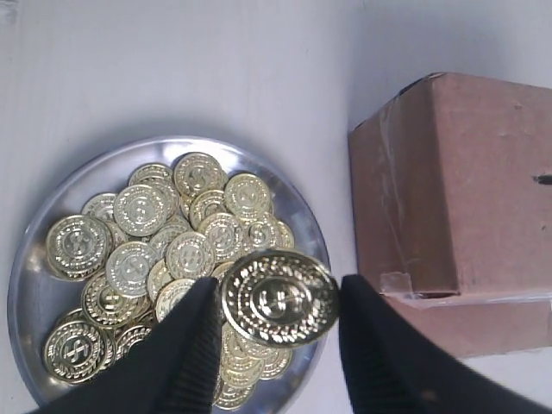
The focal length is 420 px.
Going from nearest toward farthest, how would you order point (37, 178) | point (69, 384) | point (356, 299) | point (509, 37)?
point (356, 299) < point (69, 384) < point (37, 178) < point (509, 37)

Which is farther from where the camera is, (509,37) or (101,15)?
(509,37)

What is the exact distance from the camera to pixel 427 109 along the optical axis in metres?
0.267

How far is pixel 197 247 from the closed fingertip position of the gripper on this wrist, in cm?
17.5

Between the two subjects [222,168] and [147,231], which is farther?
[222,168]

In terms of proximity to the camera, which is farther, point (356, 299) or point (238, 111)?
point (238, 111)

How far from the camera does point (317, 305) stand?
0.370 feet

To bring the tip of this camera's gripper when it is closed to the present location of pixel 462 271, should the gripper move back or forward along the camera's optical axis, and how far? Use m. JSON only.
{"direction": "forward", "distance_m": 0.122}

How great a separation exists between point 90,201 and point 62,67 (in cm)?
9.4

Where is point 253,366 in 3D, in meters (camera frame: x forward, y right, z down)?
(0.282, -0.014, 0.116)

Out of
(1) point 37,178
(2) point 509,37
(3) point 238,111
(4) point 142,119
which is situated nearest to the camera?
(1) point 37,178

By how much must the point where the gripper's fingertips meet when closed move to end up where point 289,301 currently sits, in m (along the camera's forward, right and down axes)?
(-0.007, 0.002, -0.004)

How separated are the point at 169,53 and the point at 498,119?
0.233m

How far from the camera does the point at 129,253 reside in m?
0.272

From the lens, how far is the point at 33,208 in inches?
10.50

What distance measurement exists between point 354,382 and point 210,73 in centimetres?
26.9

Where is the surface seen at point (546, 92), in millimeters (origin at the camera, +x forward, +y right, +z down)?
(299, 190, -68)

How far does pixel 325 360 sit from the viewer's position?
311 mm

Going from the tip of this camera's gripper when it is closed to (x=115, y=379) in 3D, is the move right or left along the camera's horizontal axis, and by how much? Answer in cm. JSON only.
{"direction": "left", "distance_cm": 2.8}

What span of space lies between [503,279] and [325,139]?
0.541ft

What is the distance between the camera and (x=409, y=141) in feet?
0.922

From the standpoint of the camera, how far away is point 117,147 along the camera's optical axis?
0.277 m

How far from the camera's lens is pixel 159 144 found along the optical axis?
0.289 m

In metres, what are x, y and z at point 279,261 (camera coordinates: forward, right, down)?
(0.116, 0.002, 0.020)

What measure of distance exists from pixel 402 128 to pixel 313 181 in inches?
3.25

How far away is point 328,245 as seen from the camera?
0.331 metres

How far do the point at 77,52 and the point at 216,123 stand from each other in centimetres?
10.5
